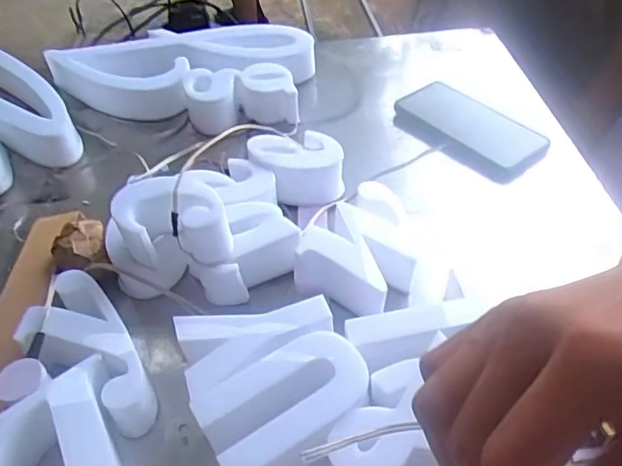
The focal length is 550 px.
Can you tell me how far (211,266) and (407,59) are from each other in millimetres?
415

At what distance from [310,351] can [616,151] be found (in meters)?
1.099

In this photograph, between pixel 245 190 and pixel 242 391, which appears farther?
pixel 245 190

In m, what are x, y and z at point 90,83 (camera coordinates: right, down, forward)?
(-0.278, -0.188, 0.698)

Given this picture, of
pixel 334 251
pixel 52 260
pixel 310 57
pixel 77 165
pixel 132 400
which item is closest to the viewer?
pixel 132 400

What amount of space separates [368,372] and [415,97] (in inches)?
14.60

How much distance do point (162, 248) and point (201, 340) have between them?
98 millimetres

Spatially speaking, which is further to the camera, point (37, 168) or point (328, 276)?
point (37, 168)

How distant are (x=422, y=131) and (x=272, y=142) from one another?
18.6 cm

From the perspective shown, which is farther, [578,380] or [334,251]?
[334,251]

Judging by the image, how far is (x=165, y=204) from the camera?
0.436 m

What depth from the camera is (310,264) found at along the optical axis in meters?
0.442

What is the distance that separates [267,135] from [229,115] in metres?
0.110

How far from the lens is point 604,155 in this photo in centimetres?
121.7

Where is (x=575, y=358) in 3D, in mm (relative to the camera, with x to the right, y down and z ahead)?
(75, 36, 157)

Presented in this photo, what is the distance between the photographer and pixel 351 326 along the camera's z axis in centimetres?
39.0

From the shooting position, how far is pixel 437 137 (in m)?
0.617

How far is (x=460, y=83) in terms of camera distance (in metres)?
0.753

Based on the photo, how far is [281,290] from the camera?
0.472 meters

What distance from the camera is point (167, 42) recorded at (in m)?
0.721

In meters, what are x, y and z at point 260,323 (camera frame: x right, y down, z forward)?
(-0.035, 0.064, 0.392)

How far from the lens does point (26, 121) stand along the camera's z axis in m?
0.626

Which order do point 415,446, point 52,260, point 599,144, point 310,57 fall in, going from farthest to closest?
point 599,144 → point 310,57 → point 52,260 → point 415,446
